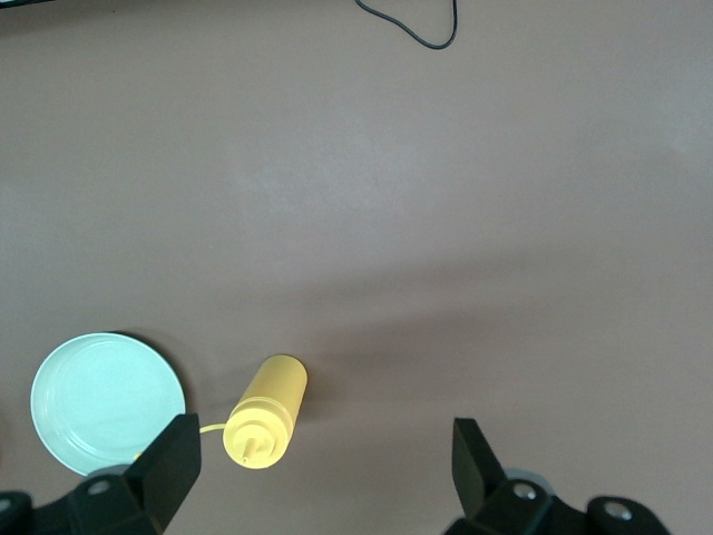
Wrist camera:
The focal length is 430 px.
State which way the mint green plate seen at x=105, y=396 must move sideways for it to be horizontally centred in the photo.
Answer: right
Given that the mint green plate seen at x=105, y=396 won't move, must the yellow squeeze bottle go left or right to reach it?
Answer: left
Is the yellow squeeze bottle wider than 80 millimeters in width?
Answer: no
